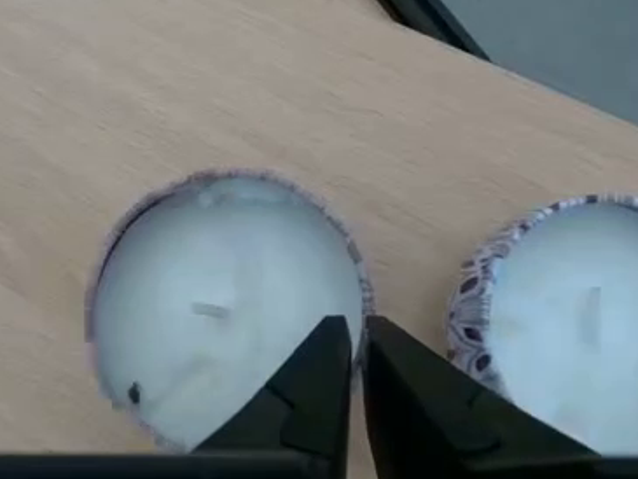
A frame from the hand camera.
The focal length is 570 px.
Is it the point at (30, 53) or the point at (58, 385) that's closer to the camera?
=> the point at (58, 385)
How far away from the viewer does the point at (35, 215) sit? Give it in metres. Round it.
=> 0.15 m
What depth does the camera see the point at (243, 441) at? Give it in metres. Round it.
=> 0.06 m
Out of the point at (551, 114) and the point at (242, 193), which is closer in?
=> the point at (242, 193)
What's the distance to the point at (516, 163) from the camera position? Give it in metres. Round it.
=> 0.16 m
